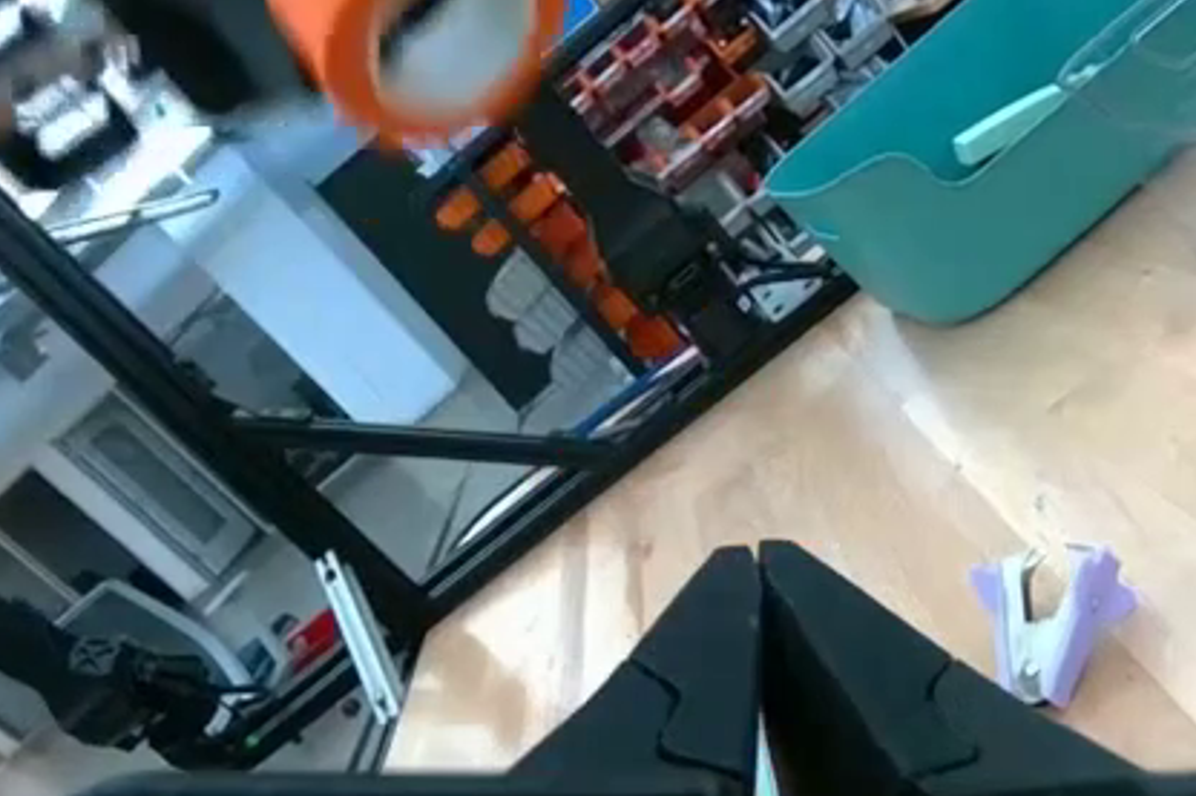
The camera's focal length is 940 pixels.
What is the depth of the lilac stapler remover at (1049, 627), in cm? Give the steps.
Actual span ≈ 4.6 cm
Edges: (995, 642), (1134, 605)
Apparent span = √((1134 − 995)² + (642 − 605)²) = 144 px
Distance = focal length × actual span ÷ apparent span = 940 × 4.6 ÷ 144 = 30.0 cm
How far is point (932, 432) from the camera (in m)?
0.48
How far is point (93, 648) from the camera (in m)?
0.83
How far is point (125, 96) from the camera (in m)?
0.25
